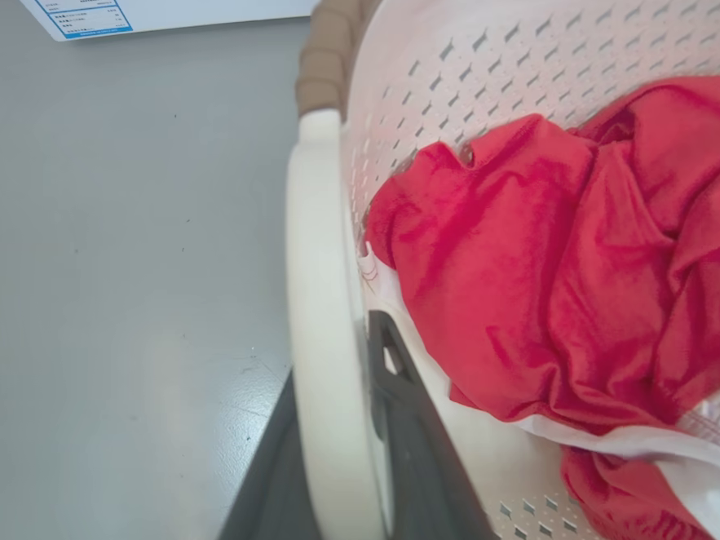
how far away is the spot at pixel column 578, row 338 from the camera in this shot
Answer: Looks like 19.0 centimetres.
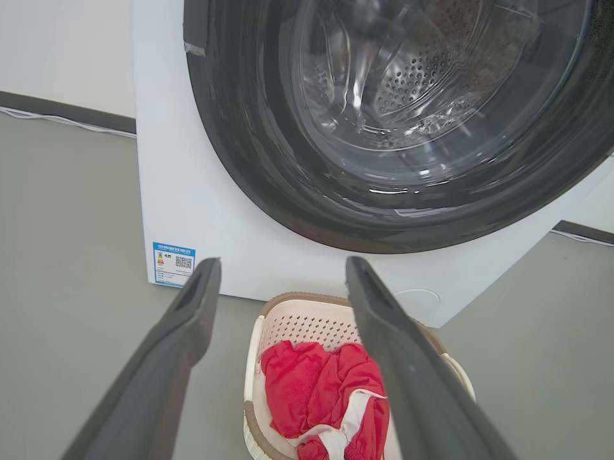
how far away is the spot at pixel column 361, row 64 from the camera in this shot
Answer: Looks like 35.1 centimetres.
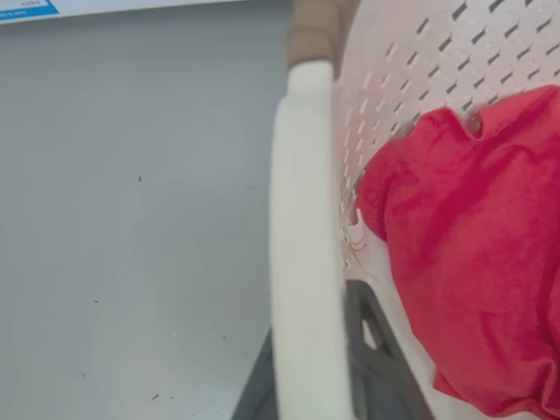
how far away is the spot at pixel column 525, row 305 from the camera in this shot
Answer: Looks like 17.0 centimetres.
